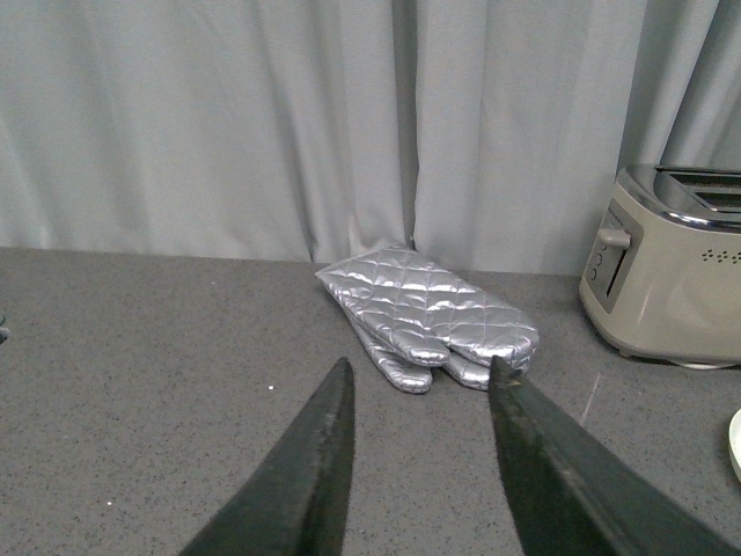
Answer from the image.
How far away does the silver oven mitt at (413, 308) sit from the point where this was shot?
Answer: 56.0 cm
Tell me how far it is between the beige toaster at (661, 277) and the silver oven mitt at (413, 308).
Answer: 26.5 cm
